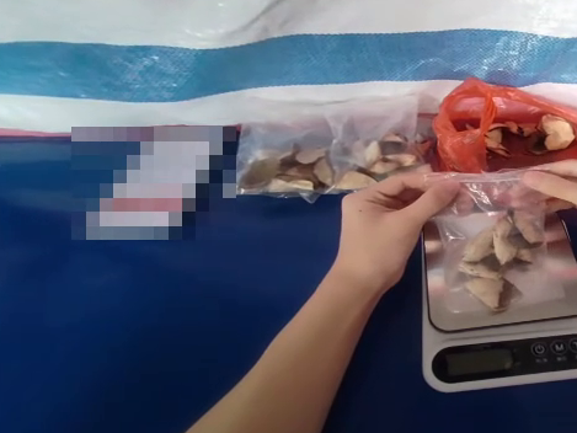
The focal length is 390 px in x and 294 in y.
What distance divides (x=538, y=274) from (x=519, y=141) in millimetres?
220

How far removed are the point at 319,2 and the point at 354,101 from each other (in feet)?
0.452

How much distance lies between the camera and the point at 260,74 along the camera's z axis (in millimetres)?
426

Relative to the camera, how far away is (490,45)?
1.058 ft

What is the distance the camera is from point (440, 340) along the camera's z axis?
29.3cm

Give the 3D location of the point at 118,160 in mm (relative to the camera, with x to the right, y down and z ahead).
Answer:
(-146, -75, 499)

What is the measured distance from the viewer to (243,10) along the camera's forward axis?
336 mm

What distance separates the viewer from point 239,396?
28.6 cm

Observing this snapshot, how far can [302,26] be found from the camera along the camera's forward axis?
0.354 m

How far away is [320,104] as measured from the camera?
451 mm

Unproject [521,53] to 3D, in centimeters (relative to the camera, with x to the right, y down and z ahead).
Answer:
(19.6, -20.5, 30.9)

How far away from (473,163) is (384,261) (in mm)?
136

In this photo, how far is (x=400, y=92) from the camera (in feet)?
1.371

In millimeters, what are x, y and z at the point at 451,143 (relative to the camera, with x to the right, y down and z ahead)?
(126, -81, 324)

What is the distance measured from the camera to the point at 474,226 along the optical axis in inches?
11.00
